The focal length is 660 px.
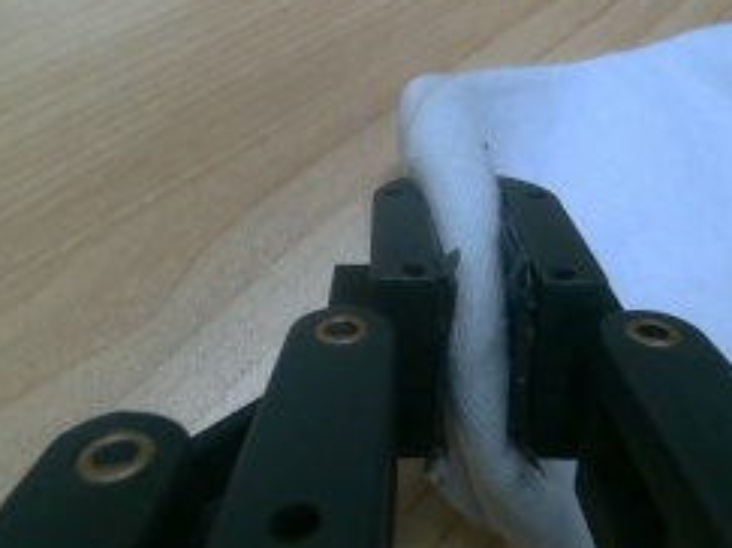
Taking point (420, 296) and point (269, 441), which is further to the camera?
point (420, 296)

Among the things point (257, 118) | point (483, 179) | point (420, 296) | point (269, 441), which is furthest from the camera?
point (257, 118)

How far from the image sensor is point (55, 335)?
4.47 inches

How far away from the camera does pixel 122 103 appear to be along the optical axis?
0.438ft

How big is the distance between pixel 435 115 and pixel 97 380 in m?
0.07

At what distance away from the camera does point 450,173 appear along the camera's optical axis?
10.4cm

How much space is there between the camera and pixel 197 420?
0.11 m

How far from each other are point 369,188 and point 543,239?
47mm

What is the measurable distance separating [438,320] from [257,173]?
60 millimetres

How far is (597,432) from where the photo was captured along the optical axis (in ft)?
0.25

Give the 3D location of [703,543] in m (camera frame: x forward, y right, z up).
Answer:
(0.052, 0.027, -0.022)

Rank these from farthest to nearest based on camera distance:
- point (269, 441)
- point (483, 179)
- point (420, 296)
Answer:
point (483, 179) > point (420, 296) > point (269, 441)

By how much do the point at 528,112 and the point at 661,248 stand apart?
0.125 feet

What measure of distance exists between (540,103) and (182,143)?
72mm

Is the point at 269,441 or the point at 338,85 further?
the point at 338,85

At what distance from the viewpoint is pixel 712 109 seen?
0.438 feet

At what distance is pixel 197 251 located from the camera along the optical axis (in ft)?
0.40

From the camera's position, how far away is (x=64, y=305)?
0.12m

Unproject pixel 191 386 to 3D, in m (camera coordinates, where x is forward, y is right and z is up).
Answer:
(0.111, -0.029, -0.019)

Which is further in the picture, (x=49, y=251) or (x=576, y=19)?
(x=576, y=19)

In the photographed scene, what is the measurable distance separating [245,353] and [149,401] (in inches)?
0.66

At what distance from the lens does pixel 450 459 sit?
0.09 meters

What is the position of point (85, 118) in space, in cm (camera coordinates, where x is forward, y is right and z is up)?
(13.2, -5.5, 3.1)
